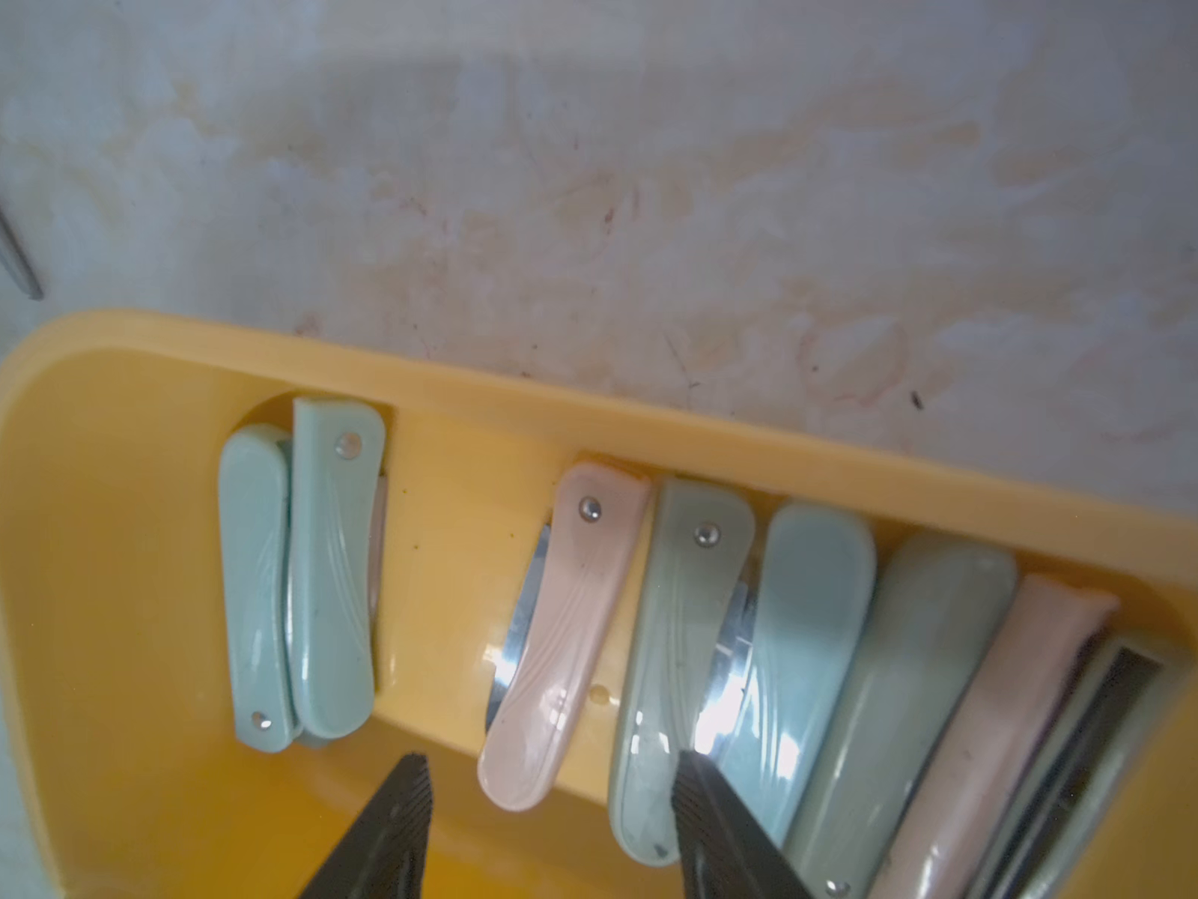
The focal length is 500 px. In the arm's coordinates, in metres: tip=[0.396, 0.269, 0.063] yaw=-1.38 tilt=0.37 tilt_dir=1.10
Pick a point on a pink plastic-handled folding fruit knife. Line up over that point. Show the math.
Pink plastic-handled folding fruit knife: pixel (560, 622)
Where the gripper would land: (601, 647)
Error right in the picture ≈ -0.010 m
Error up in the picture ≈ 0.006 m
Picture right, in the arm's axes = (cos(yaw), sin(yaw)) = (cos(-1.38), sin(-1.38)) = (0.190, -0.982)
Picture up, in the arm's axes = (-sin(yaw), cos(yaw)) = (0.982, 0.190)
Move = error right * picture right + error up * picture up = -0.010 * (0.190, -0.982) + 0.006 * (0.982, 0.190) = (0.004, 0.011) m
Target = tip + move = (0.396, 0.269) + (0.004, 0.011) = (0.400, 0.280) m
Length of the move = sqrt(0.004^2 + 0.011^2) = 0.012 m
Lined up before moving (within 0.02 m)? 0.012 < 0.02, so yes
